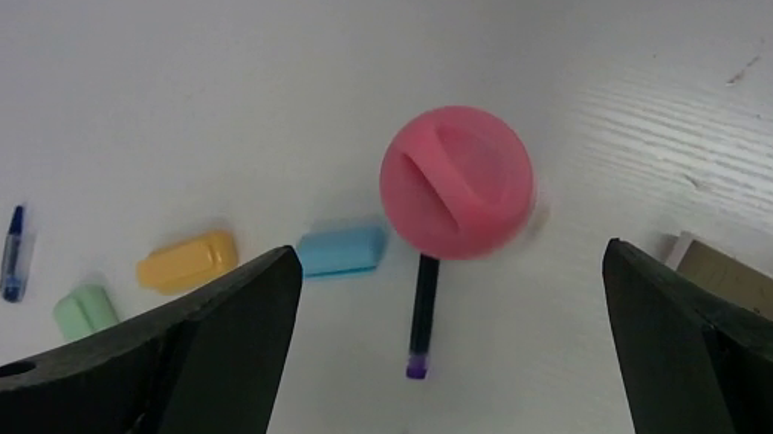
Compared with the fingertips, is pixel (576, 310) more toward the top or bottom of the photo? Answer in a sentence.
Pixel (576, 310) is nearer the bottom of the photo than the fingertips.

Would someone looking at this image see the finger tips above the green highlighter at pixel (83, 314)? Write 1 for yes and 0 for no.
1.

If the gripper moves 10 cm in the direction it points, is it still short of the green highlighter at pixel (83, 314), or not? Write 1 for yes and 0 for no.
0

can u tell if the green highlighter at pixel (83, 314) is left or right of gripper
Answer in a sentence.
With the gripper as reference, the green highlighter at pixel (83, 314) sits to the left.

